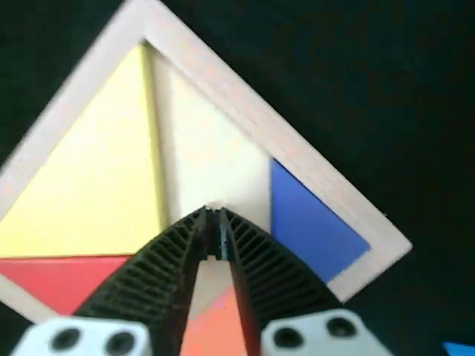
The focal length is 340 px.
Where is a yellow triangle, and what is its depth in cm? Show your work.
Location: (91, 202)
Edge pixels: (59, 142), (164, 224)
Apparent size = √((164 − 59)² + (224 − 142)²) = 133 px
True size ≈ 4.8 cm
Depth = focal length × true size ÷ apparent size = 340 × 4.8 ÷ 133 = 12.3 cm
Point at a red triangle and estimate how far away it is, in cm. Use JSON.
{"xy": [61, 283], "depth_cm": 14.0}
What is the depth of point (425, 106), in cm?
11.4
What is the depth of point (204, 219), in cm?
12.1
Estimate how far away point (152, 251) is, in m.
0.10
